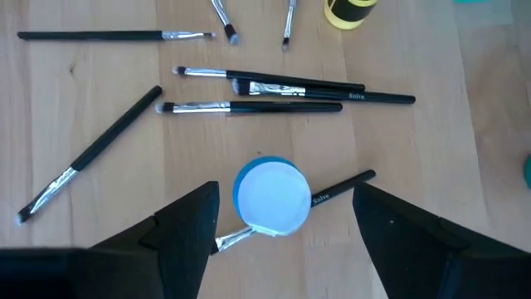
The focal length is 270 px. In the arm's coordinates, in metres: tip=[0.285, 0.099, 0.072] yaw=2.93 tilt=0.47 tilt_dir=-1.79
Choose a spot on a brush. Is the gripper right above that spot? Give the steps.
Brush: at (333, 191)
Where the gripper would land: (290, 193)
Gap right in the image ≈ 0.039 m
Gap up in the image ≈ -0.003 m
Image right, in the arm's axes = (cos(yaw), sin(yaw)) = (cos(2.93), sin(2.93)) = (-0.978, 0.210)
Image up, in the arm's axes = (-sin(yaw), cos(yaw)) = (-0.210, -0.978)
Move = gap right · image right + gap up · image up = 0.039 · (-0.978, 0.210) + (-0.003) · (-0.210, -0.978) = (-0.038, 0.011) m
New position = tip + move = (0.285, 0.099) + (-0.038, 0.011) = (0.247, 0.110) m
Distance to move = √((-0.038)² + 0.011²) = 0.040 m
Lined up (within 0.02 m)? 0.040 ≥ 0.02, so no
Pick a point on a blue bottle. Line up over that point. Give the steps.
Blue bottle: at (271, 198)
Where the gripper would land: (290, 193)
Gap right in the image ≈ -0.008 m
Gap up in the image ≈ -0.001 m
Image right, in the arm's axes = (cos(yaw), sin(yaw)) = (cos(2.93), sin(2.93)) = (-0.978, 0.210)
Image up, in the arm's axes = (-sin(yaw), cos(yaw)) = (-0.210, -0.978)
Move = gap right · image right + gap up · image up = -0.008 · (-0.978, 0.210) + (-0.001) · (-0.210, -0.978) = (0.008, -0.001) m
New position = tip + move = (0.285, 0.099) + (0.008, -0.001) = (0.293, 0.098) m
Distance to move = √(0.008² + (-0.001)²) = 0.008 m
Lined up before the move (within 0.02 m)? 0.008 < 0.02, so yes
